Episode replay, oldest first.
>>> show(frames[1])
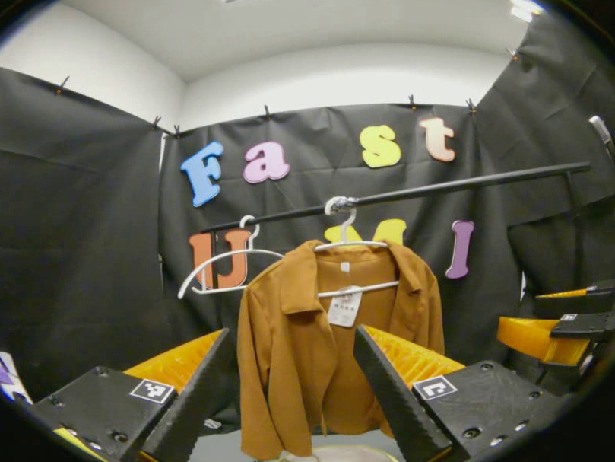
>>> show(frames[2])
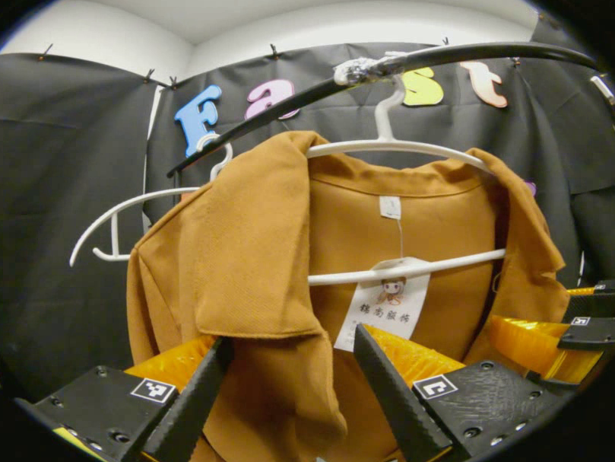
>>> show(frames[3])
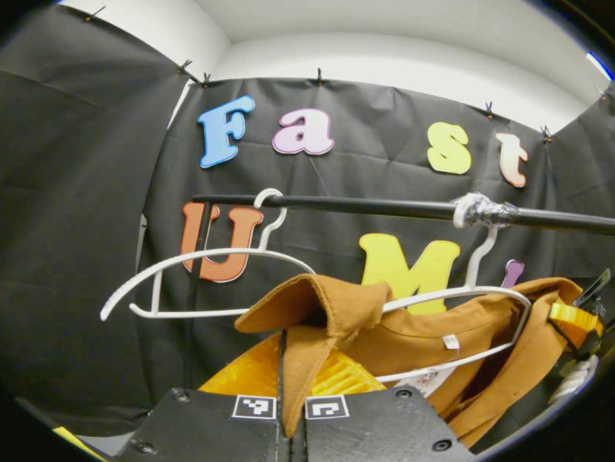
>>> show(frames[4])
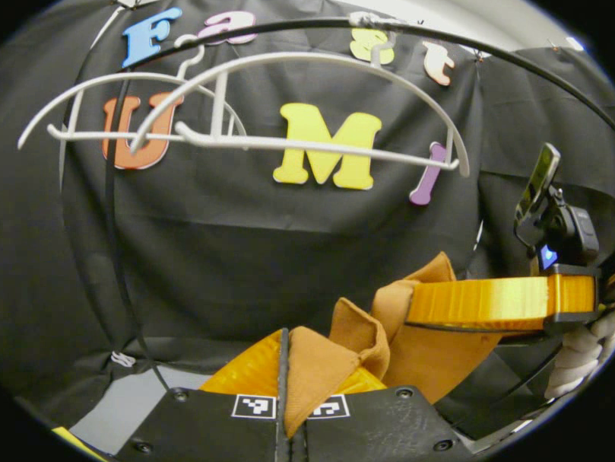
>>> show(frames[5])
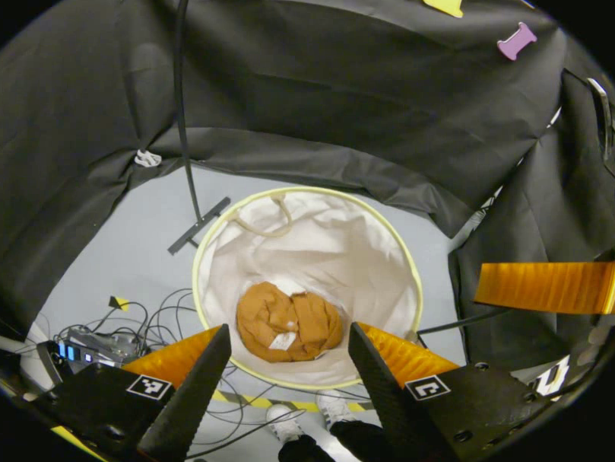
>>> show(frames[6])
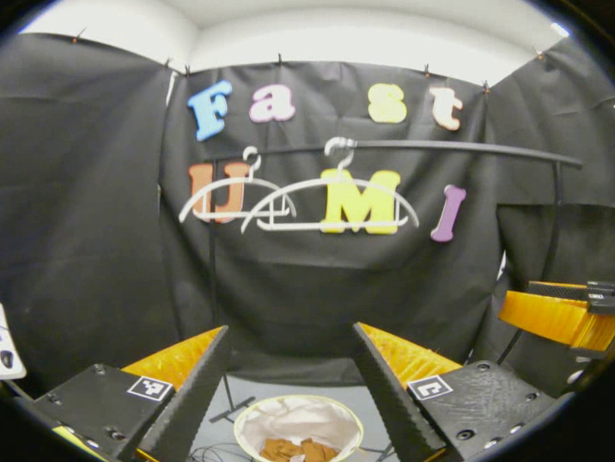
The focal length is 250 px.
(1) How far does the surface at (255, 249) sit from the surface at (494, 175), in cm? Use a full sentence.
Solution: distance from the surface at (494, 175) to the surface at (255, 249) is roughly 109.8 cm
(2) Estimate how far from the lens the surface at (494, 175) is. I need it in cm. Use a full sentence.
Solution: In this image, the depth of the surface at (494, 175) is roughly 80.2 cm.
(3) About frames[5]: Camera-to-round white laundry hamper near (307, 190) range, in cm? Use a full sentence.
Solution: The round white laundry hamper near (307, 190) is at a depth of 45.7 cm.
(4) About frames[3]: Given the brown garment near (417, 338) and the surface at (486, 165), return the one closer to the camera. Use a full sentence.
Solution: Of the surface at (486, 165) and the brown garment near (417, 338), the one nearer the lens is the brown garment near (417, 338).
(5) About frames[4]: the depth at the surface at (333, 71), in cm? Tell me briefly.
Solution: The surface at (333, 71) is at a depth of 61.8 cm.
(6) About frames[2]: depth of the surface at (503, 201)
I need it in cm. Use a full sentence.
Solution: From where the picture was taken, the surface at (503, 201) is about 13.6 cm away.
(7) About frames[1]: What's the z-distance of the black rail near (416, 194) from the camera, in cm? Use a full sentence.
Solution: The black rail near (416, 194) is at a depth of 33.1 cm.
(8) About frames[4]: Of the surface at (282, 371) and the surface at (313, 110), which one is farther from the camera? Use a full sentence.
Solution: Given the surface at (313, 110) and the surface at (282, 371), the farther one from the lens is the surface at (313, 110).
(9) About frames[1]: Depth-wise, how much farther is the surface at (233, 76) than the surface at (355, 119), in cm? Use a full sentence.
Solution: Relative to the surface at (355, 119), the surface at (233, 76) is further back by 66.8 cm.
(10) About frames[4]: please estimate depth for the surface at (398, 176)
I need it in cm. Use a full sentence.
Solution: Relative to the camera, the surface at (398, 176) sits at a depth of 73.2 cm.
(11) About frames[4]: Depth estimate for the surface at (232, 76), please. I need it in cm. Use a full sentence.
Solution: The camera is separated from the surface at (232, 76) by 57.8 cm.
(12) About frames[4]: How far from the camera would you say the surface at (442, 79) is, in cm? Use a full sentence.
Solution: Seen from the camera, the surface at (442, 79) lies at a depth of 63.2 cm.
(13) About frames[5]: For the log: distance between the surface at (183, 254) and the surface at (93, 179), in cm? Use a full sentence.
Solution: The 3D distance between the surface at (183, 254) and the surface at (93, 179) comes to 54.5 cm.
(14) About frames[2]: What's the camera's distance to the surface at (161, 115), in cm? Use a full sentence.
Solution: The z-distance from the camera to the surface at (161, 115) is 85.0 cm.
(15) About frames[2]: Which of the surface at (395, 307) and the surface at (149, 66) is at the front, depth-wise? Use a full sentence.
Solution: Checking the surface at (395, 307) against the surface at (149, 66), the one with less depth is the surface at (395, 307).
